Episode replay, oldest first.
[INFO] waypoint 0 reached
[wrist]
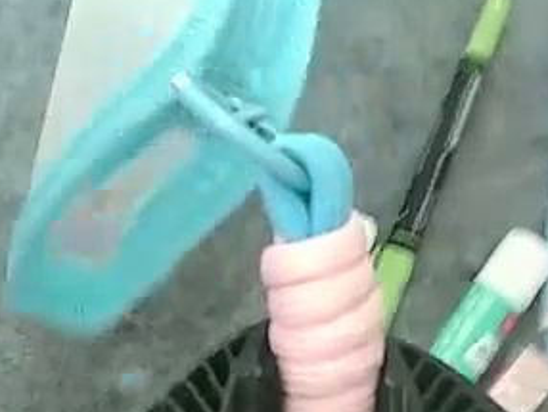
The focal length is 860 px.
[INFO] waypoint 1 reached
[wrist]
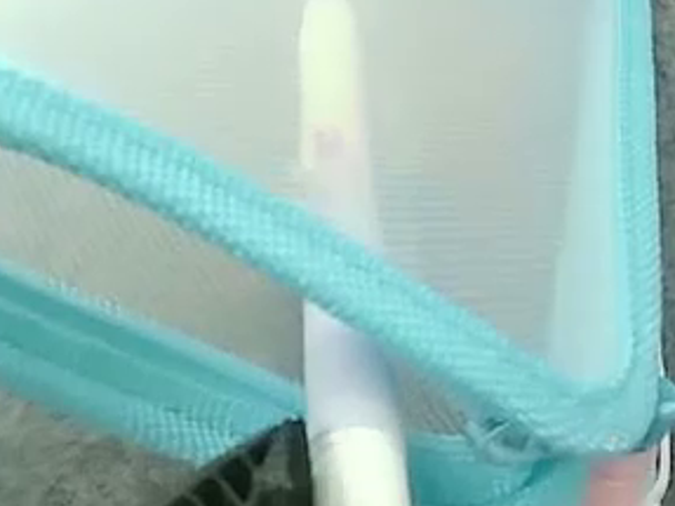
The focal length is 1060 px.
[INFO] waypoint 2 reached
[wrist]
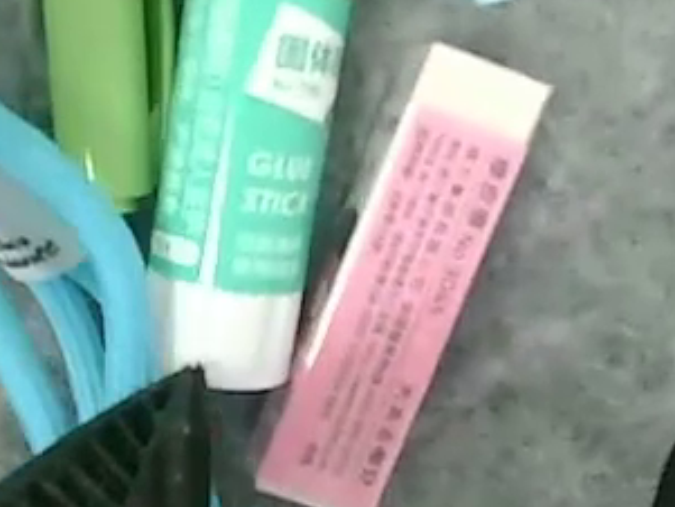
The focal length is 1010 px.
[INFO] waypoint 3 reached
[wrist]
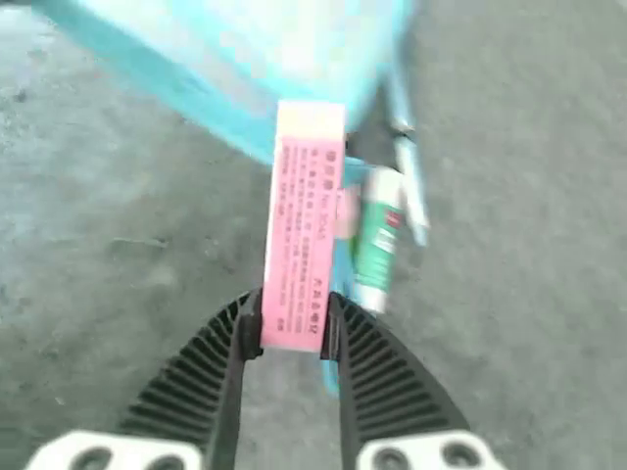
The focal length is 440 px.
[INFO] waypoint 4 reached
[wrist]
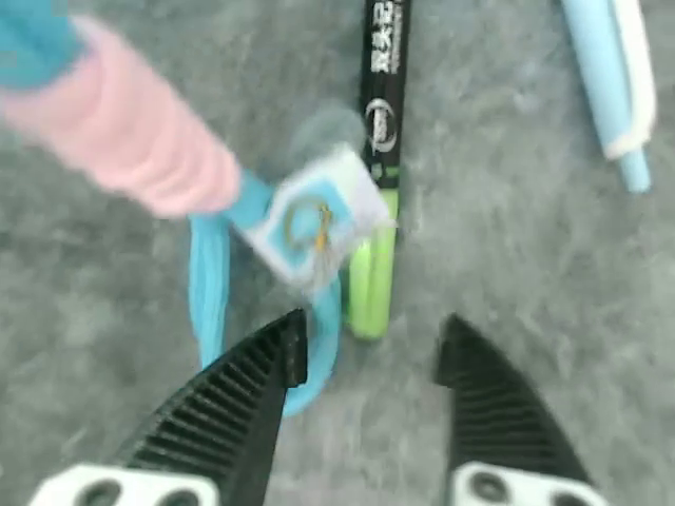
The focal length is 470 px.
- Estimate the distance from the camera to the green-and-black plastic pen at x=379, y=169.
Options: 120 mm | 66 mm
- 120 mm
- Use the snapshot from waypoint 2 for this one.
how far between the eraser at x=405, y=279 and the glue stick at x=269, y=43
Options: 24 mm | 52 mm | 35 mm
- 35 mm
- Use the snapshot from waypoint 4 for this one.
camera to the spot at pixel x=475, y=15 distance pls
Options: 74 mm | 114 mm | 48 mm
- 114 mm
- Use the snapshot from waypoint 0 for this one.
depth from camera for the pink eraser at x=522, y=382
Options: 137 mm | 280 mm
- 280 mm
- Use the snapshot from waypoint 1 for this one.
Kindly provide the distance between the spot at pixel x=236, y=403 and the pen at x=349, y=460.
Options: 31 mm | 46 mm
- 31 mm
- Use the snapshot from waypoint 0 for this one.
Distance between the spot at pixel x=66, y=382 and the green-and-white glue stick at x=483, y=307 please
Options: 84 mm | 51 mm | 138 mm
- 138 mm
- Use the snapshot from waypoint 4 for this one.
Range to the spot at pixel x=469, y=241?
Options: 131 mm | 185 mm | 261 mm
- 131 mm
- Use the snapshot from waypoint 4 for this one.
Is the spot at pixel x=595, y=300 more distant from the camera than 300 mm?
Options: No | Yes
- No
